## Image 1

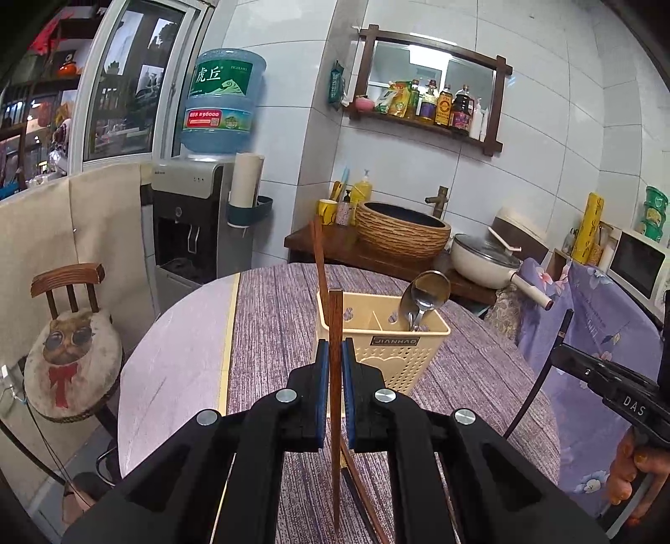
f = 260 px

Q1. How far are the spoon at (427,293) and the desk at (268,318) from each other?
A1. 298 millimetres.

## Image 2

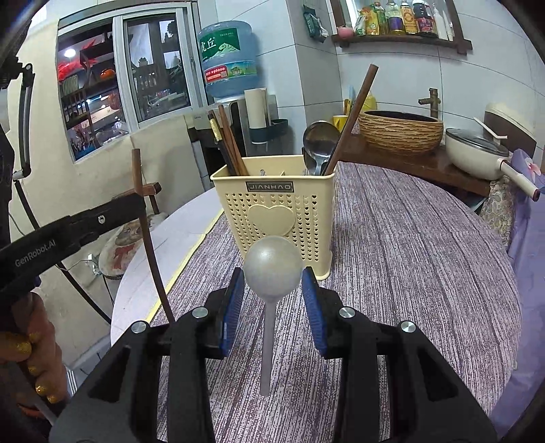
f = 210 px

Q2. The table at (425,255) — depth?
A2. 269 millimetres.

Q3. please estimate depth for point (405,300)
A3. 218 millimetres.

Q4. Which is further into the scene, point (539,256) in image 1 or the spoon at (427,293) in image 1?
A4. Point (539,256) in image 1.

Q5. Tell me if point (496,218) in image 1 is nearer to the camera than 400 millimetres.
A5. No.

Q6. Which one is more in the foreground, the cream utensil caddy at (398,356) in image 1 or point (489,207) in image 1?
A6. The cream utensil caddy at (398,356) in image 1.

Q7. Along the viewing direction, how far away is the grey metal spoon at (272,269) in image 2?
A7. 119 millimetres.

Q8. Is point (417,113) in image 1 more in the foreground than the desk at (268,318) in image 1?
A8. No.

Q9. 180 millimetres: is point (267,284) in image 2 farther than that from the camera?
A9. No.

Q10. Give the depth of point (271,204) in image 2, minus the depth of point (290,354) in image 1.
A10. -162 millimetres.

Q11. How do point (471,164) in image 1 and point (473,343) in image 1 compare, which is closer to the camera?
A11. Point (473,343) in image 1.

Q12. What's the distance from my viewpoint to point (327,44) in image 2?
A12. 796 millimetres.

